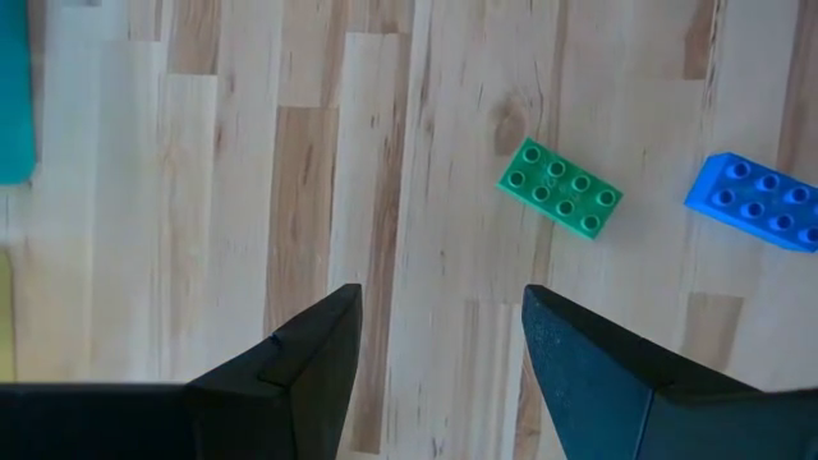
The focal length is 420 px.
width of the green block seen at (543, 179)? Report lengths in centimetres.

3.2 cm

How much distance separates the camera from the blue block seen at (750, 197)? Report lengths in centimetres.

22.4 cm

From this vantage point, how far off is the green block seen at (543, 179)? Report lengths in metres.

0.238 m

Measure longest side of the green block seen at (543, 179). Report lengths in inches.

2.5 in

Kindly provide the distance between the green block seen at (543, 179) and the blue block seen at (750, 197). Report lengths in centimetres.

11.1 cm

